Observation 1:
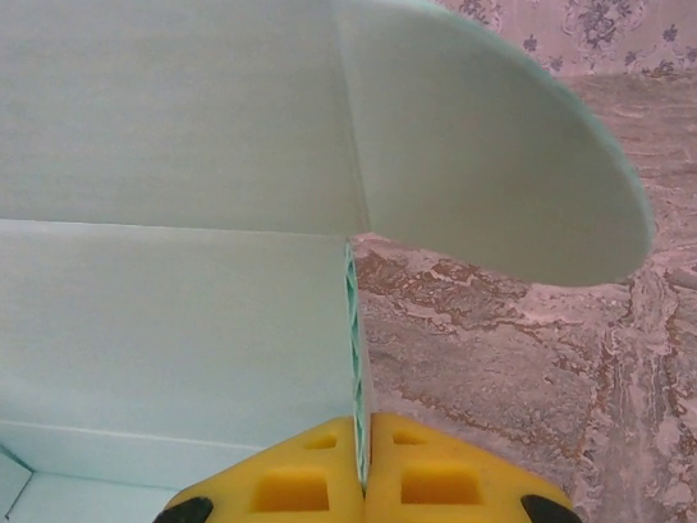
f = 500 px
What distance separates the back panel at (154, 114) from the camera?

6.0 cm.

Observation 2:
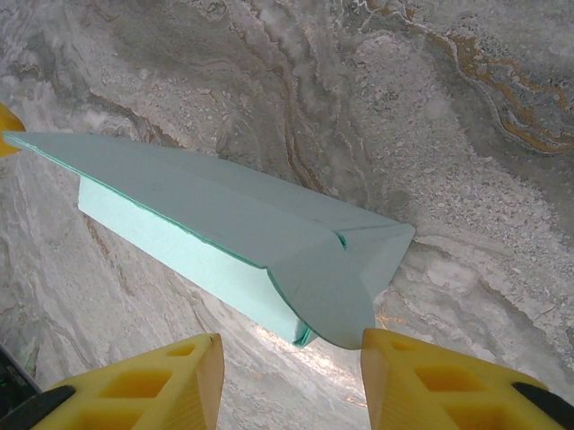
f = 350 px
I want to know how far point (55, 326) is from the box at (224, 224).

Around 39.2 cm, point to point.

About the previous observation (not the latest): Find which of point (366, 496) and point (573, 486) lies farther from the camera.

Point (573, 486) is the farther one.

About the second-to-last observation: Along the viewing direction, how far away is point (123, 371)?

12.4 cm.

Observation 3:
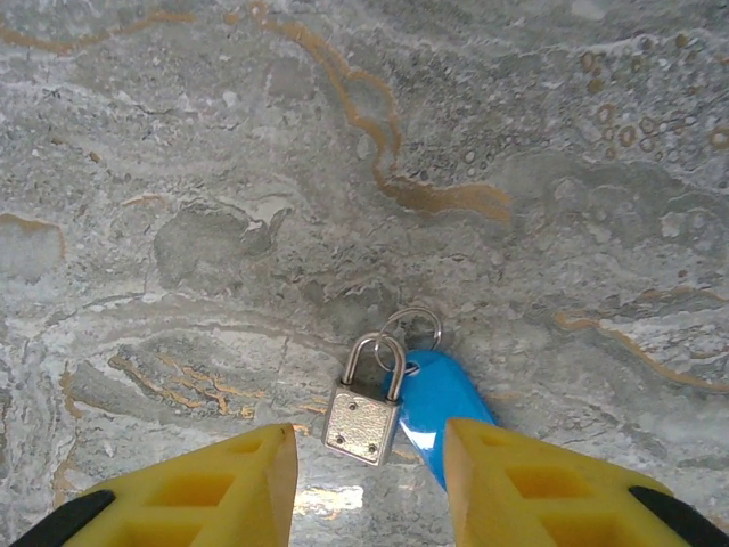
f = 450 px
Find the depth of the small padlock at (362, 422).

Looks like 11.2 cm.

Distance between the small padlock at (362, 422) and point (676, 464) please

8.5 cm

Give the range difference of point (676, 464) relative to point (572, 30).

2.2 cm more distance.

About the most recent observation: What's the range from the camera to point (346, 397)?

Estimated at 11.3 cm.

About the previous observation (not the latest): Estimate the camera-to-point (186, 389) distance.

It's about 6.5 cm away.

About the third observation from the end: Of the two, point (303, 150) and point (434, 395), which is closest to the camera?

Should be point (303, 150).

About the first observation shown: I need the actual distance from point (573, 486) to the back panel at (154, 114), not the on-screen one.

About 18.9 cm, straight-line.

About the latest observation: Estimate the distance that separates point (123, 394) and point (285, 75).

About 9.4 cm apart.

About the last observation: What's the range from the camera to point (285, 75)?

Its depth is about 10.1 cm.

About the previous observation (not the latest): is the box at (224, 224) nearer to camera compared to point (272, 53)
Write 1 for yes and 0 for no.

1

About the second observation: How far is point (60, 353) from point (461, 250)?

Somewhere around 41.2 cm.

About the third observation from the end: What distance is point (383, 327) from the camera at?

Its depth is about 24.0 cm.

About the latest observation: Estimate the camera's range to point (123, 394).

The camera is 12.1 cm from point (123, 394).

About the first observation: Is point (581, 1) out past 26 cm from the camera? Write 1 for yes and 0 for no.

1

